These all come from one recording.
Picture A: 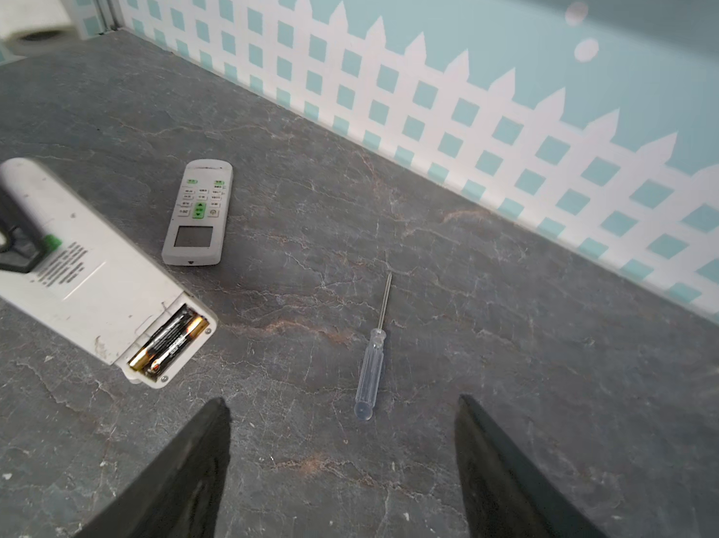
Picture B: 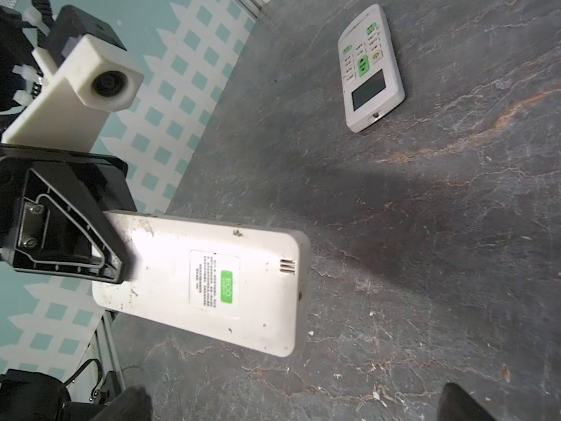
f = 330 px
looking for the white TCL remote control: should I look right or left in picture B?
Right
